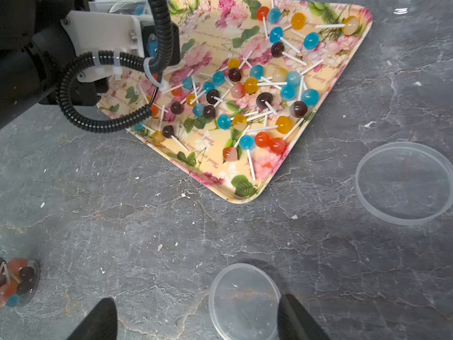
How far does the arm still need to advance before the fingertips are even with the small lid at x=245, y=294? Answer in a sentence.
To be level with the small lid at x=245, y=294, the gripper must still advance 3.0 in.

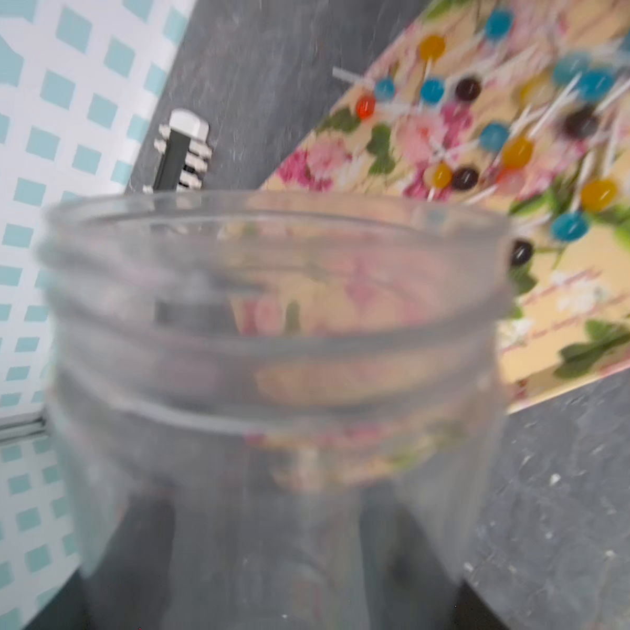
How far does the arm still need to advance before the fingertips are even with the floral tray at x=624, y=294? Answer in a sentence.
To be level with the floral tray at x=624, y=294, the gripper must still advance 3.5 in.

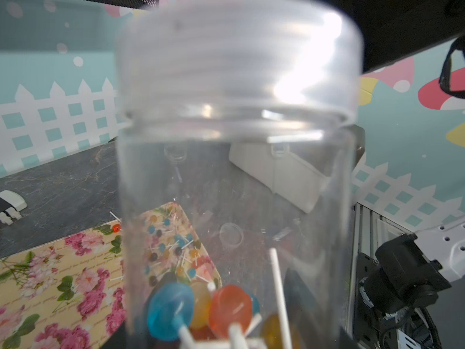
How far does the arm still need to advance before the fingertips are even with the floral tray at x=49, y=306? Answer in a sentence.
To be level with the floral tray at x=49, y=306, the gripper must still advance 3.3 in.

